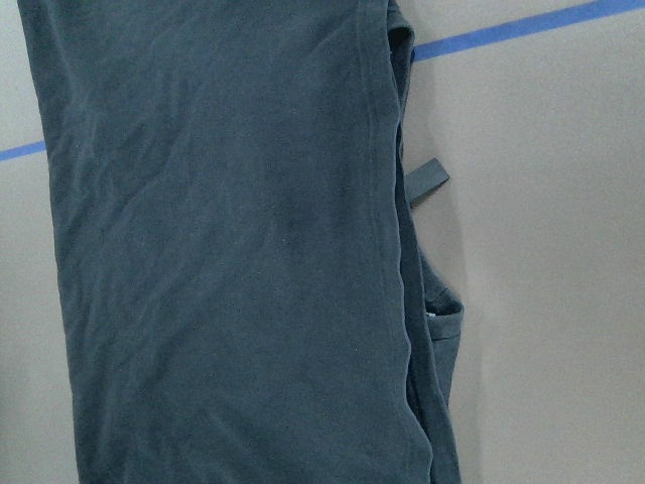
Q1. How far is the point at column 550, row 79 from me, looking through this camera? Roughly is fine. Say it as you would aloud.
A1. Two hundred sixty-six millimetres.

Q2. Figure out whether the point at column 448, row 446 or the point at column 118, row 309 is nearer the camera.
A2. The point at column 448, row 446.

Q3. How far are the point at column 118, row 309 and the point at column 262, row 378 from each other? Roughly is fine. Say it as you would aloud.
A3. One hundred fifty-four millimetres.

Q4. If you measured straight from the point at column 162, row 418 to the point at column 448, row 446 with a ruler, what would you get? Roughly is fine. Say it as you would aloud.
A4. Two hundred thirty-two millimetres.

